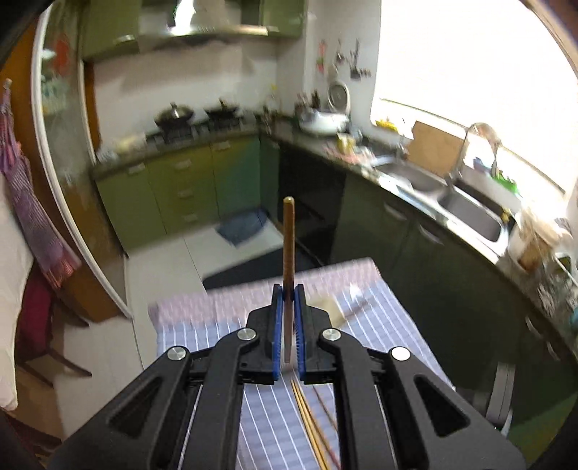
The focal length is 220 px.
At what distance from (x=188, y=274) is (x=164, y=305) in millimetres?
1085

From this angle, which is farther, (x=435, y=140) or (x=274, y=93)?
(x=274, y=93)

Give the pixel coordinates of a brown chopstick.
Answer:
[289, 246]

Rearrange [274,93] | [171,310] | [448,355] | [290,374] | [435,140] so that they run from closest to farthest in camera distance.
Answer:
[290,374]
[171,310]
[448,355]
[435,140]
[274,93]

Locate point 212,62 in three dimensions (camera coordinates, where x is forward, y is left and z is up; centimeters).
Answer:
(144.8, 66.1, 155.1)

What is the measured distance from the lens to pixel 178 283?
141.1 cm

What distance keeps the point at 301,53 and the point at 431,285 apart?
6.550ft

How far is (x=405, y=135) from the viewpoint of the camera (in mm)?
1162

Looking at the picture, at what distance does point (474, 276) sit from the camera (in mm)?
600

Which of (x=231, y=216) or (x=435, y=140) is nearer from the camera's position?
(x=435, y=140)

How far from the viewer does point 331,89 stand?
1397 millimetres

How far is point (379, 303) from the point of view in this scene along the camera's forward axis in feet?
1.696

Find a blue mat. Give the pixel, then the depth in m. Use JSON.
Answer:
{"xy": [240, 225], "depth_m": 1.919}

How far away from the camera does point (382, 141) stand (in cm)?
134.9

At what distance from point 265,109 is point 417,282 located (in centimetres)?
175.0

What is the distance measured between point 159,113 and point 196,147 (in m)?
0.648

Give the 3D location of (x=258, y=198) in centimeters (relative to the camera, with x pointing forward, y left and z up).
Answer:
(198.4, 26.2, 34.6)

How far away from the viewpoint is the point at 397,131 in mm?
1204

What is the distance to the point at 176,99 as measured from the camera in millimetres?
1490
